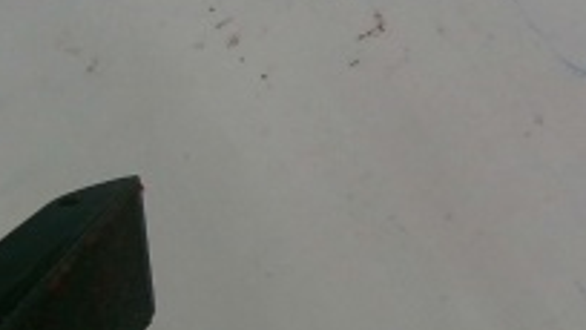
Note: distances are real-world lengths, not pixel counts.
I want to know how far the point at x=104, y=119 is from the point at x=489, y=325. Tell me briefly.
About 0.196 meters.

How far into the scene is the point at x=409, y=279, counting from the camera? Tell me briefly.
Maybe 0.264 meters.

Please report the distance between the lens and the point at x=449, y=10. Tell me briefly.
The camera is 0.277 meters from the point at x=449, y=10.

